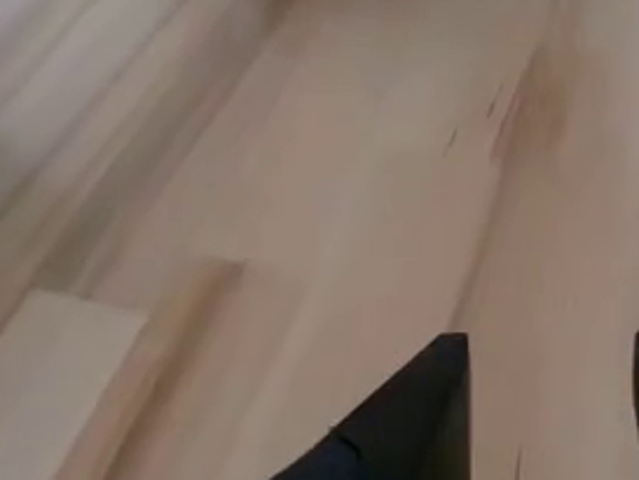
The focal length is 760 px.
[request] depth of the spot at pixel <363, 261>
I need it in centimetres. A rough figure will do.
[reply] 26 centimeters
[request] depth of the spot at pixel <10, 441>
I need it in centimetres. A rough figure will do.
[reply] 24 centimeters
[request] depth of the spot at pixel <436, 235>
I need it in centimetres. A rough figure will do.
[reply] 26 centimeters
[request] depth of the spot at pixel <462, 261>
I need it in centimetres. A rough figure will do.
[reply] 25 centimeters
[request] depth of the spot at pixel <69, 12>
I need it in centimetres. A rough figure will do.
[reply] 36 centimeters
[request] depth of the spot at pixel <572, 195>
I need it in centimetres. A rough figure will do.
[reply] 26 centimeters
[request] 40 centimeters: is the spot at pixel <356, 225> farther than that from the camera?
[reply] No
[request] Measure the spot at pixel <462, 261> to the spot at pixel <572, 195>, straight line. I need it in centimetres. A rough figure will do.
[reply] 5 centimeters
